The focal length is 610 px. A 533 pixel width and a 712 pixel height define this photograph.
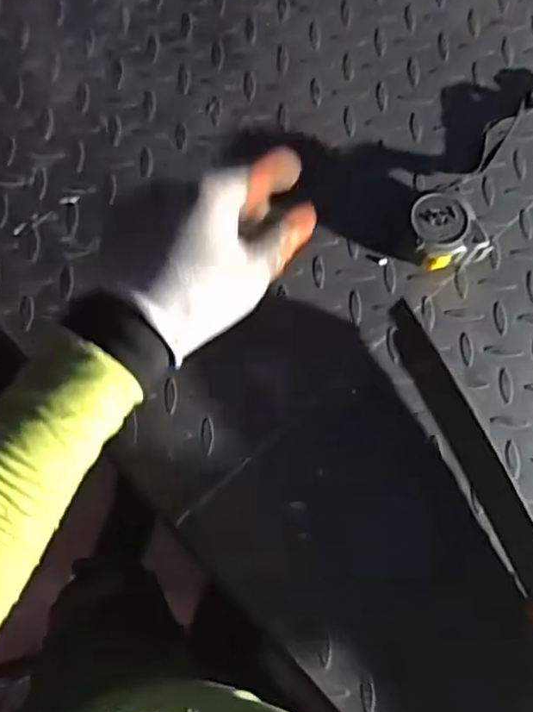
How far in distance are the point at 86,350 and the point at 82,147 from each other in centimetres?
29.0

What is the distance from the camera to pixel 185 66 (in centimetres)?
59.1

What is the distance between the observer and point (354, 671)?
42.4 centimetres

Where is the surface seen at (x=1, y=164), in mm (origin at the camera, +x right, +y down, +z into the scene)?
(-231, -164, 532)

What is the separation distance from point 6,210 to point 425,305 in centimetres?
36.2

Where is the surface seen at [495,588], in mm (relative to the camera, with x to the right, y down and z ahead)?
(170, 176, 460)

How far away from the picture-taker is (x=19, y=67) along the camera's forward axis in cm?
56.6

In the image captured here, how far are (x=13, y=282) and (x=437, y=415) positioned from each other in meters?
0.357

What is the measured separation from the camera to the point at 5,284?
0.492m

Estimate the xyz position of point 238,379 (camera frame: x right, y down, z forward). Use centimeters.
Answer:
(-2.4, 2.1, 48.9)

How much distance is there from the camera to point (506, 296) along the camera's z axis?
21.54 inches

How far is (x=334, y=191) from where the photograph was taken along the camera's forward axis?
22.32 inches

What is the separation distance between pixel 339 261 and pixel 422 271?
0.070 meters

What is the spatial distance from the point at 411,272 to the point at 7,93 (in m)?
0.389

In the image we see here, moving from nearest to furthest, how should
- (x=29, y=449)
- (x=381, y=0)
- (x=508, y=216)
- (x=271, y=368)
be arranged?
(x=29, y=449) → (x=271, y=368) → (x=508, y=216) → (x=381, y=0)

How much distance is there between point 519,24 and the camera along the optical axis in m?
0.642

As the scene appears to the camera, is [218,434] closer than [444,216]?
Yes

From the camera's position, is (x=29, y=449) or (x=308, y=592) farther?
(x=308, y=592)

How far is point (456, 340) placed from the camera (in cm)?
52.7

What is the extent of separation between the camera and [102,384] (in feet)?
1.085

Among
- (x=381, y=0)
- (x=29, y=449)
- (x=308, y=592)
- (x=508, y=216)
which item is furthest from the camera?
(x=381, y=0)

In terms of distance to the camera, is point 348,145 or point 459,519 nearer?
point 459,519

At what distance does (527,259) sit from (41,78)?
1.489 ft
